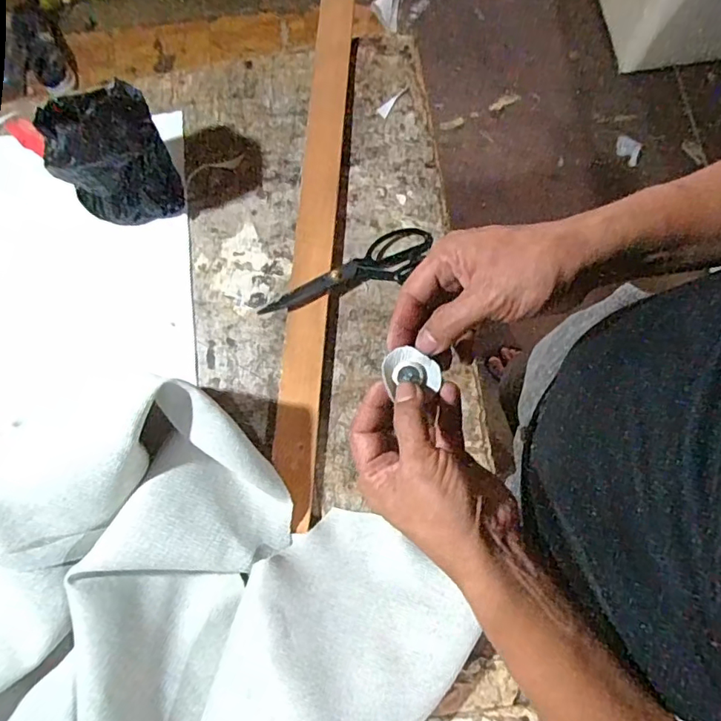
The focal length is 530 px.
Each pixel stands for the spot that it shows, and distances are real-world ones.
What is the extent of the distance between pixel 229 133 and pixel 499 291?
54.5 centimetres

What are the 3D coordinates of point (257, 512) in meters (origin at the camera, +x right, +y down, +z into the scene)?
(-0.107, 0.158, 0.555)

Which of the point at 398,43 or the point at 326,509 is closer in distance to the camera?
the point at 326,509

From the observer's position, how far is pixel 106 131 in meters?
0.552

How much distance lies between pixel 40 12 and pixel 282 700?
189.3 centimetres

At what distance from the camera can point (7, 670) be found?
20.58 inches

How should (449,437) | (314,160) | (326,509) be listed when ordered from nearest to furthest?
(449,437)
(326,509)
(314,160)

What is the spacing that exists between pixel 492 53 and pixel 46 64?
4.199 feet

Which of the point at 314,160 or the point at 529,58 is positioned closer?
the point at 314,160

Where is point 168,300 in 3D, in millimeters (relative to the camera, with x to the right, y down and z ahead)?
(-241, -75, 666)

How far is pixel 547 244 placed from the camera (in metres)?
0.319

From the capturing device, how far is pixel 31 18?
150.0cm

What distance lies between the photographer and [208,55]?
159.2 centimetres

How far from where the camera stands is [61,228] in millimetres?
710

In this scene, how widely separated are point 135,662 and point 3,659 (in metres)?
0.130

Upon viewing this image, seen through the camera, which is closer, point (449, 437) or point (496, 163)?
point (449, 437)

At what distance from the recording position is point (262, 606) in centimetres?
51.6

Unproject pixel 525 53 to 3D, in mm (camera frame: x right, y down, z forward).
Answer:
(472, -880, 1521)

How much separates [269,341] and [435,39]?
1.346 m

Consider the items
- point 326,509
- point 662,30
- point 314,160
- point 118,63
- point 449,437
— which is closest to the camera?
point 449,437

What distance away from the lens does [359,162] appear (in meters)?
0.683

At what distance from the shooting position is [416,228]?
0.656m

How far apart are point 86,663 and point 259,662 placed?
6.55 inches
